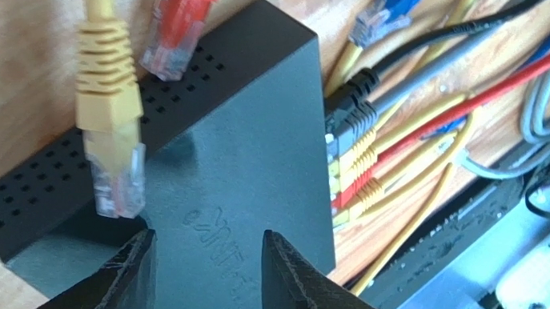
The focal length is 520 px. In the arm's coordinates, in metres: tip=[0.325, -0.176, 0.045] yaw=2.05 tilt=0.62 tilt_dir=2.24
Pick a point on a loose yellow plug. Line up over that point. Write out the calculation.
Loose yellow plug: at (110, 155)
Where the gripper would land: (184, 219)
Error right in the picture ≈ -0.023 m
Error up in the picture ≈ 0.042 m
Picture right, in the arm's axes = (cos(yaw), sin(yaw)) = (cos(2.05), sin(2.05)) = (-0.461, 0.887)
Picture up, in the arm's axes = (-sin(yaw), cos(yaw)) = (-0.887, -0.461)
Move = error right × picture right + error up × picture up = -0.023 × (-0.461, 0.887) + 0.042 × (-0.887, -0.461) = (-0.027, -0.040) m
New position = tip + move = (0.325, -0.176) + (-0.027, -0.040) = (0.298, -0.216) m
Distance to move = √((-0.027)² + (-0.040)²) = 0.048 m
Lined up to begin with (within 0.02 m)? 0.048 ≥ 0.02, so no
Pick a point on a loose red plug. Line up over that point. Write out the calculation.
Loose red plug: at (177, 36)
Where the gripper would land: (184, 219)
Error right in the picture ≈ 0.007 m
Error up in the picture ≈ 0.054 m
Picture right, in the arm's axes = (cos(yaw), sin(yaw)) = (cos(2.05), sin(2.05)) = (-0.461, 0.887)
Picture up, in the arm's axes = (-sin(yaw), cos(yaw)) = (-0.887, -0.461)
Move = error right × picture right + error up × picture up = 0.007 × (-0.461, 0.887) + 0.054 × (-0.887, -0.461) = (-0.051, -0.019) m
New position = tip + move = (0.325, -0.176) + (-0.051, -0.019) = (0.274, -0.195) m
Distance to move = √((-0.051)² + (-0.019)²) = 0.054 m
Lined up to begin with (within 0.02 m)? 0.054 ≥ 0.02, so no
